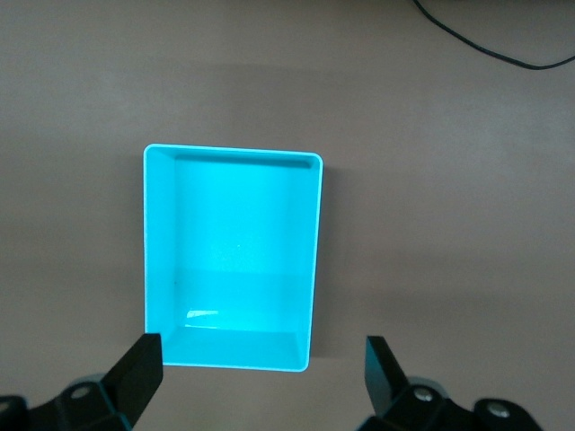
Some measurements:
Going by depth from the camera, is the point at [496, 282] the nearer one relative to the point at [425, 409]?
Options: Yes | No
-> No
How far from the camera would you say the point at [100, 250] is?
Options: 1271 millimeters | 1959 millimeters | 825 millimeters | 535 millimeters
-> 535 millimeters
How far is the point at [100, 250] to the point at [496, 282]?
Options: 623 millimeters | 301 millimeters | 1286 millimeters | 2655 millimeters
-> 623 millimeters
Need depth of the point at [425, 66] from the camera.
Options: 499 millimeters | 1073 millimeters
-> 499 millimeters
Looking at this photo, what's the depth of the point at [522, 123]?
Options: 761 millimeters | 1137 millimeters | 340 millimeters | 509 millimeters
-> 509 millimeters
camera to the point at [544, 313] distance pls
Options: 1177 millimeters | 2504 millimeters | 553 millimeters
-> 553 millimeters
